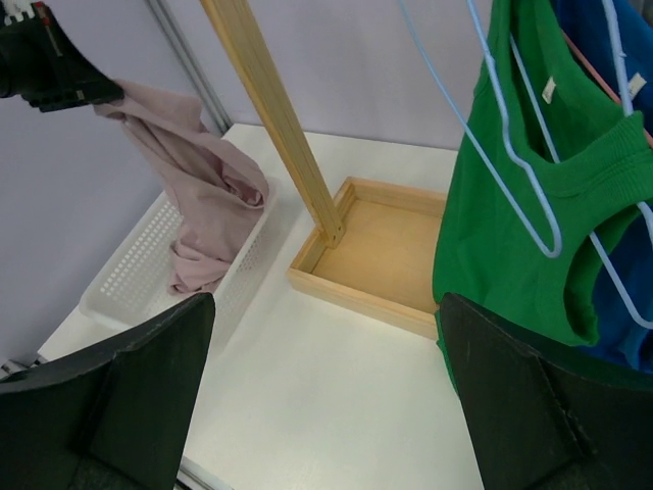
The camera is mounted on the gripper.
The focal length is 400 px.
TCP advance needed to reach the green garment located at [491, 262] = 22.9 cm
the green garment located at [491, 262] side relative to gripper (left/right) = right
